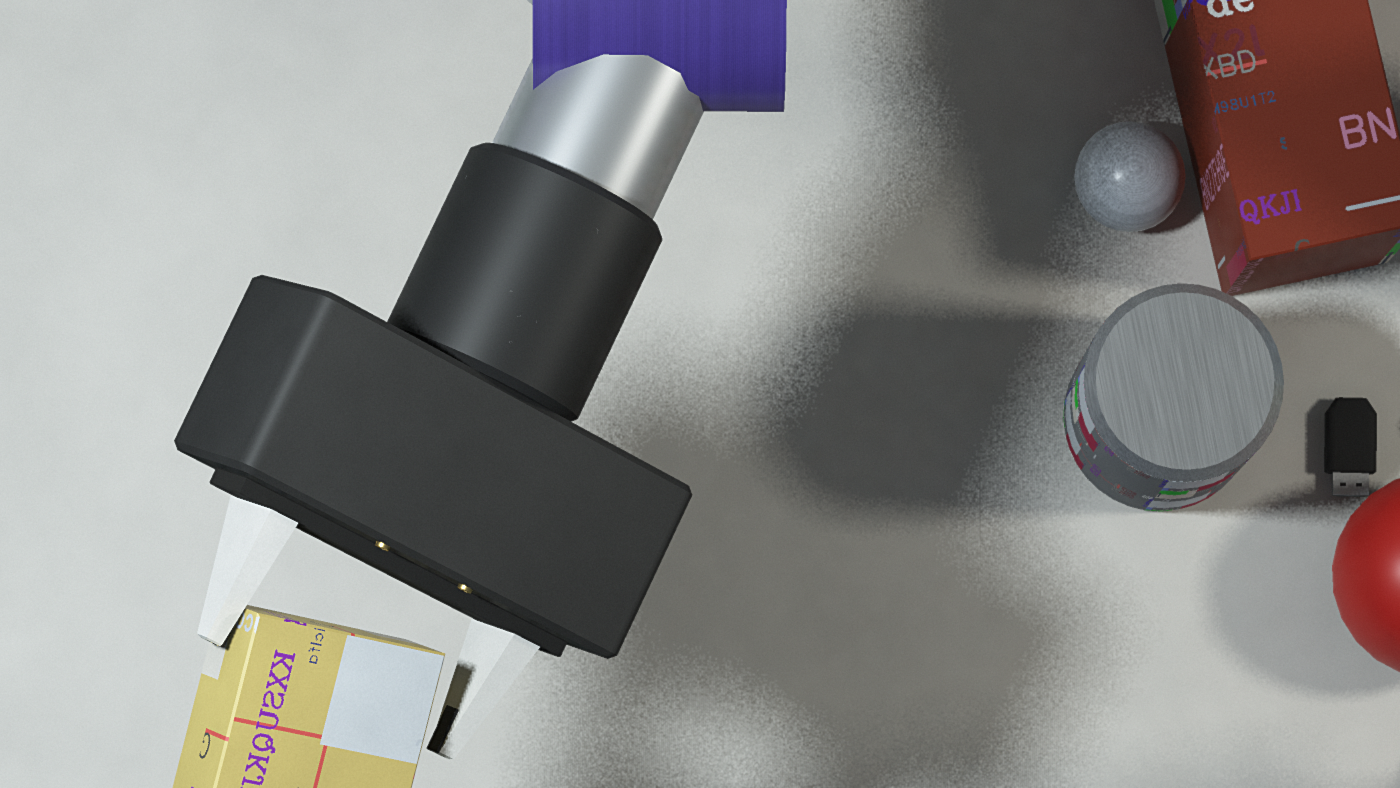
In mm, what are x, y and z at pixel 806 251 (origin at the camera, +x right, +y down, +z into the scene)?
(42, -56, 2090)

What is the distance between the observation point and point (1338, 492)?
6.797 ft

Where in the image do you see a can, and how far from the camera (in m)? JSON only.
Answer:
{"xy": [1173, 397], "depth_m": 1.972}

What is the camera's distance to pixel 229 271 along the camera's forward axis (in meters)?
2.087

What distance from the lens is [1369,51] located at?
2.005 m

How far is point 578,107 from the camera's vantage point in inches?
68.54

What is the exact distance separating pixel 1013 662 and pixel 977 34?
0.248 meters

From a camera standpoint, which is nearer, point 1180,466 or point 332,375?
point 332,375

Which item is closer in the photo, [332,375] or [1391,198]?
[332,375]

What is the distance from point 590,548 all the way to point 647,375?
1.096 ft

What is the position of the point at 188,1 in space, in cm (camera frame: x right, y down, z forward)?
(-20.1, -15.4, 210.1)

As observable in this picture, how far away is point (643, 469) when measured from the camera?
1.761 metres

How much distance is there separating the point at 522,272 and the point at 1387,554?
1.424 ft

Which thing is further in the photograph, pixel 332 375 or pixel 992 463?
pixel 992 463

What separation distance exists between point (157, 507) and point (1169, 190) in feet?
1.346

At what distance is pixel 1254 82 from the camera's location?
2.003 meters

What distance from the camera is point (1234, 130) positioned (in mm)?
2000

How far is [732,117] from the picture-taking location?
209.6cm
